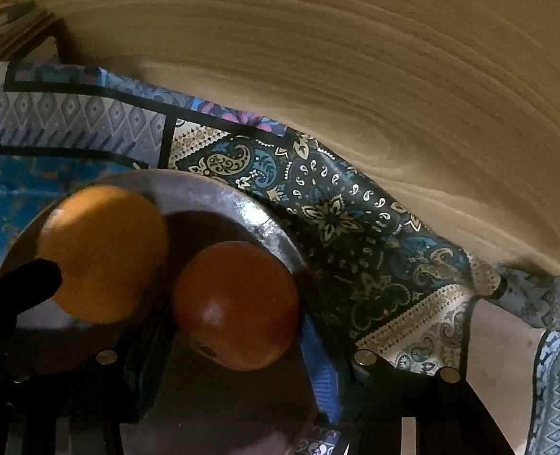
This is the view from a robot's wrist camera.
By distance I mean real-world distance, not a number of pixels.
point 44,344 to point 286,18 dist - 21.8 cm
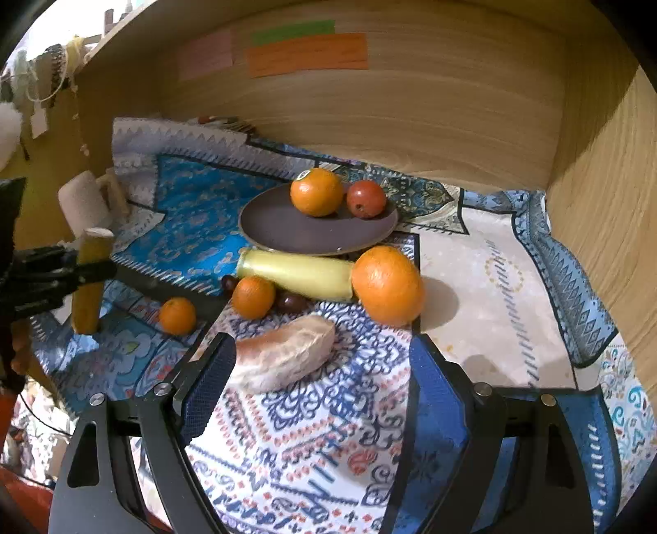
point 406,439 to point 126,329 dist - 25.2 cm
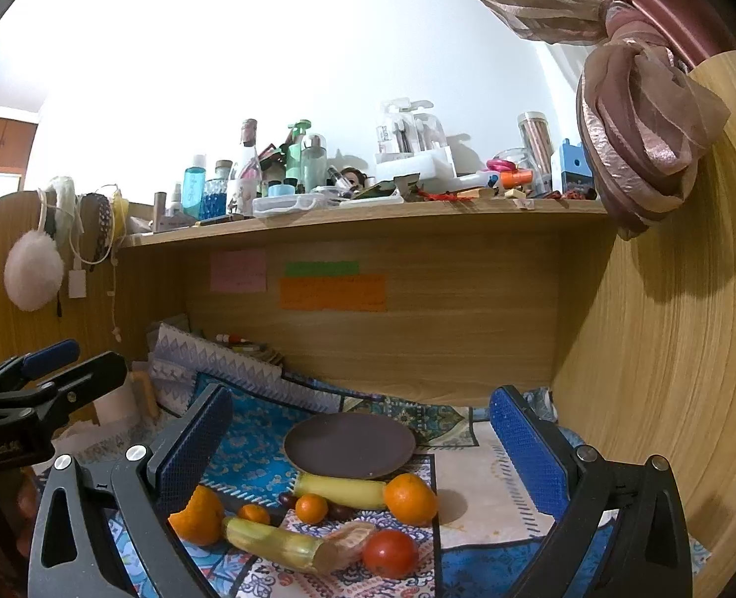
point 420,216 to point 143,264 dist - 53.8 cm
